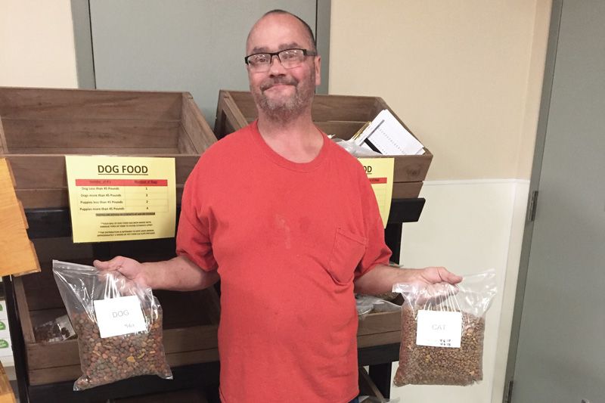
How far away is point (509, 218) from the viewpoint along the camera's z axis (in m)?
2.12

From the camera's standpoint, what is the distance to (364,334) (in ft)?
4.22

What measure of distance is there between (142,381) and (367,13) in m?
1.47

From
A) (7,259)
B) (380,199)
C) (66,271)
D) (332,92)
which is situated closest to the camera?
(7,259)

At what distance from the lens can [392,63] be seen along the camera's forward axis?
1820 mm

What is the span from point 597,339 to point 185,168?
1.73m

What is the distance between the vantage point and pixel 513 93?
201 centimetres

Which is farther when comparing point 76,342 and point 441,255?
point 441,255

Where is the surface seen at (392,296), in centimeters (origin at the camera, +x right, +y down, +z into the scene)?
(28, 30, 142)

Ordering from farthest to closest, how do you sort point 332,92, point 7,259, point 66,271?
point 332,92 → point 66,271 → point 7,259

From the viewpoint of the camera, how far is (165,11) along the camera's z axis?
4.98 ft

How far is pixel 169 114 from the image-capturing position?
4.64 feet

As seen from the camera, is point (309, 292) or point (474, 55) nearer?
point (309, 292)

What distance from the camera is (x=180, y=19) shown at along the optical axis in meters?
1.54

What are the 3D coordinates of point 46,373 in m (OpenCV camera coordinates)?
(-0.58, 0.39, 1.02)

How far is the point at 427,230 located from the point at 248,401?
4.07 feet

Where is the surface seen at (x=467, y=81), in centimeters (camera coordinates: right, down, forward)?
(70, -51, 193)

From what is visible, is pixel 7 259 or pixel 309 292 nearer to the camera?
pixel 7 259

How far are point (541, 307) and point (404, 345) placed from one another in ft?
4.01

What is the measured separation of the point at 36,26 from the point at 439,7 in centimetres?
145

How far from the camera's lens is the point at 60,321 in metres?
1.23

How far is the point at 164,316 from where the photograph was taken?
1384 millimetres

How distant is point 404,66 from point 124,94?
108 centimetres
